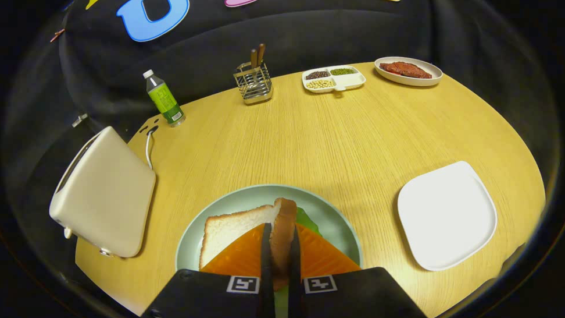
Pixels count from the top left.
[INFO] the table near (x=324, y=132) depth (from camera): 321mm
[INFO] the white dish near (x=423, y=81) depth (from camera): 313mm
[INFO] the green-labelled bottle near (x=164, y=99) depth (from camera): 451mm
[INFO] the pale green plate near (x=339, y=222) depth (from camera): 181mm
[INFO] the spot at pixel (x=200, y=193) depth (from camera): 284mm
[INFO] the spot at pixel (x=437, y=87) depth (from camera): 322mm
